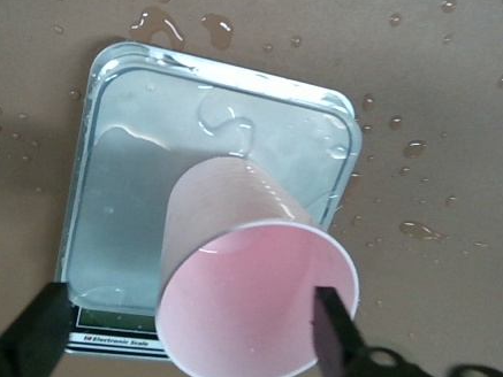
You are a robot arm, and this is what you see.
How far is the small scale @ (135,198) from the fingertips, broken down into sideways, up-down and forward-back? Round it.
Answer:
To get to the small scale @ (135,198): 0.03 meters to the left, 0.03 meters up and 0.07 meters forward.
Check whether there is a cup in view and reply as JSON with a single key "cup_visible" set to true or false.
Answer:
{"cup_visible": true}
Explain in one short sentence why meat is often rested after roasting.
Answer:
Resting lets the juices redistribute so the meat stays moist when cut.
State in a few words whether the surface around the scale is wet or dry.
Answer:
Wet, with scattered droplets
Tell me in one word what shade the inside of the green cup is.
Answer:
Pink
